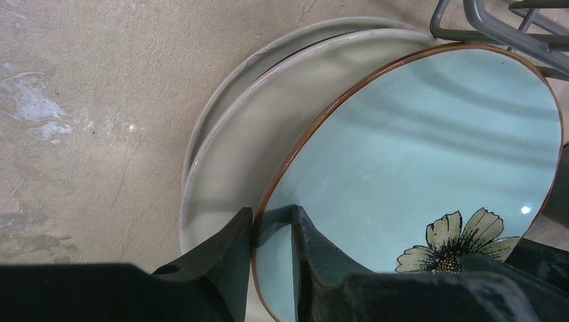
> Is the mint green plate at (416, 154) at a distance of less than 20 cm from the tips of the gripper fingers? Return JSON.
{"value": true}
